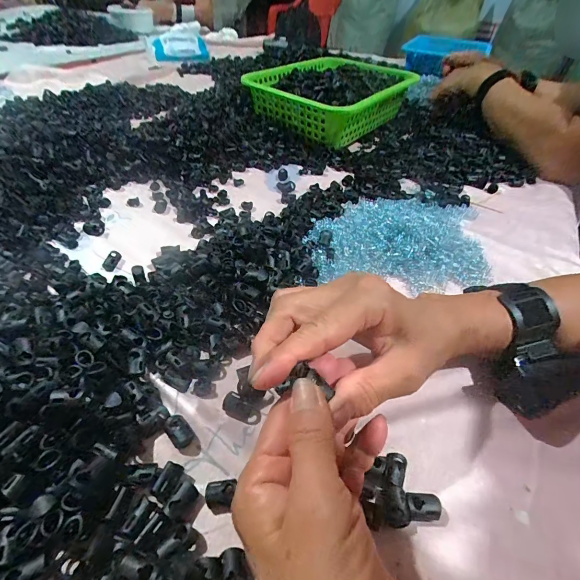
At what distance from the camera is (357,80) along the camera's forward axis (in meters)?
0.56

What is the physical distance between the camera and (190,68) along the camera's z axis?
33.80 inches

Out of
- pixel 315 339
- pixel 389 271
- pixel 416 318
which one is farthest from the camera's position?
pixel 389 271

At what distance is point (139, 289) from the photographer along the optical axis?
0.989 ft

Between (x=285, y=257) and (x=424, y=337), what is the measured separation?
0.15m

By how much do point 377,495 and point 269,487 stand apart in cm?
9.1

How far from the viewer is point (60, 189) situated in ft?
1.36

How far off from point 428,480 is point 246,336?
0.546ft

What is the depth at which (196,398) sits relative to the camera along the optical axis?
0.818ft

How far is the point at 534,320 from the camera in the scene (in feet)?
0.83

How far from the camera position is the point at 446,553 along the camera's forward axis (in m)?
0.19

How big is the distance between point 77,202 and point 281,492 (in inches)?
16.16

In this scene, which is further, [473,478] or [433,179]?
[433,179]

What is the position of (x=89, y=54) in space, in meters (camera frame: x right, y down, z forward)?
(-0.546, -0.641, 0.929)

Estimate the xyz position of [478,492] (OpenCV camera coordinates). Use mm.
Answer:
(120, 129, 217)

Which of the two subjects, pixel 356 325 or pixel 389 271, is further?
pixel 389 271

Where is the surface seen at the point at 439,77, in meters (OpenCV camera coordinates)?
(0.320, -0.455, 0.731)

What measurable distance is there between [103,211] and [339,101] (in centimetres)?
42.1

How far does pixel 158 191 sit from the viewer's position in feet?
1.49

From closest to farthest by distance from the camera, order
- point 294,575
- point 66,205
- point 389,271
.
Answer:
point 294,575 < point 389,271 < point 66,205

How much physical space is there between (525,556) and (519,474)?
0.154 feet

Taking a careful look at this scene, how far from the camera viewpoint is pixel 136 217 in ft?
1.35

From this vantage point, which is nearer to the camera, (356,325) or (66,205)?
(356,325)
